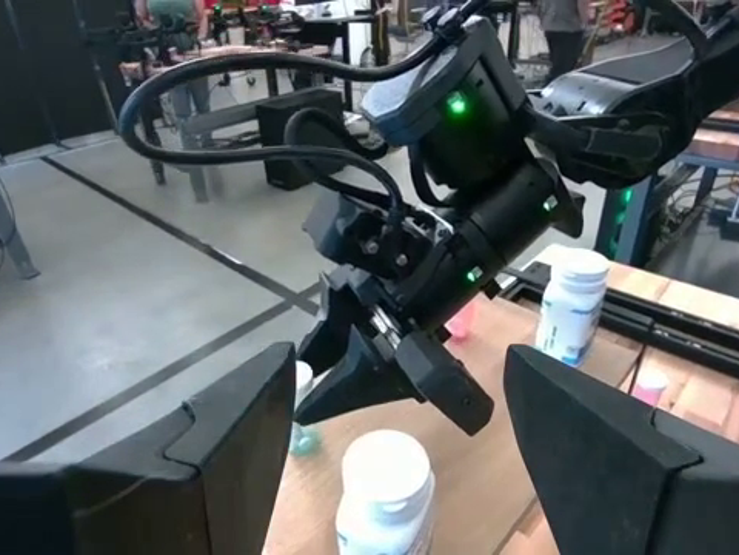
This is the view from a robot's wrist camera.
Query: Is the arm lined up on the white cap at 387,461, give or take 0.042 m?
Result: No.
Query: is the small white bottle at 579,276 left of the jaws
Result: No.
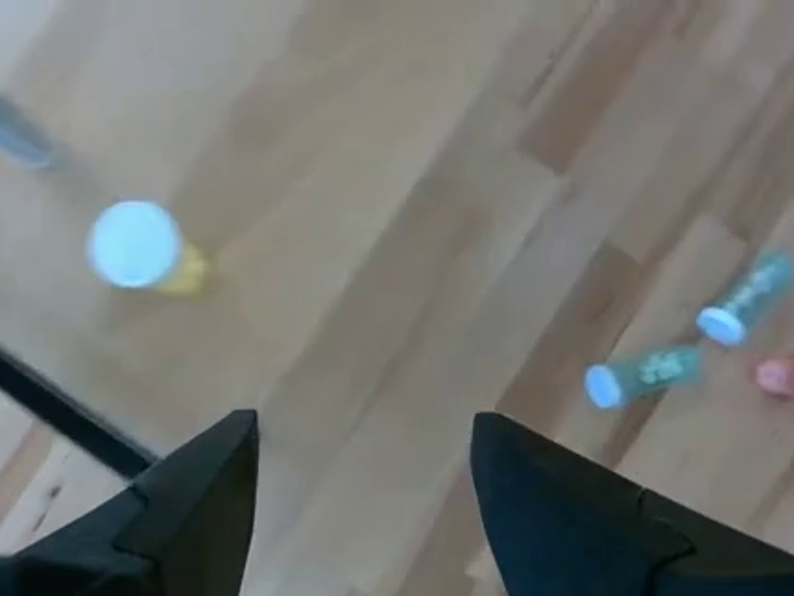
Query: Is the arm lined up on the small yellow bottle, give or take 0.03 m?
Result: No.
